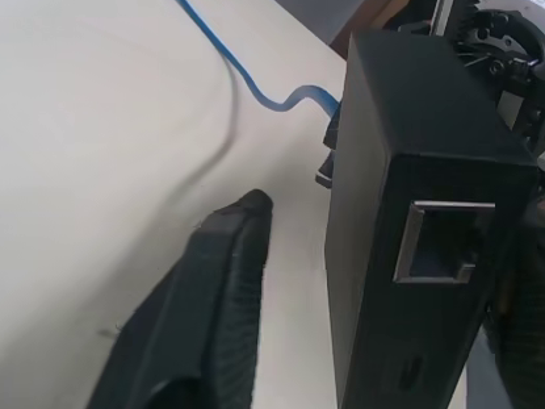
Is the point at (376, 203) more distant from the camera than 5 inches? -> nope
Depth of the point at (405, 207) from the viewer, in inches? Roughly is fine. -> 3 inches
What depth would a depth sensor at the camera report for the point at (381, 362), in inches? Roughly is fine. -> 3 inches
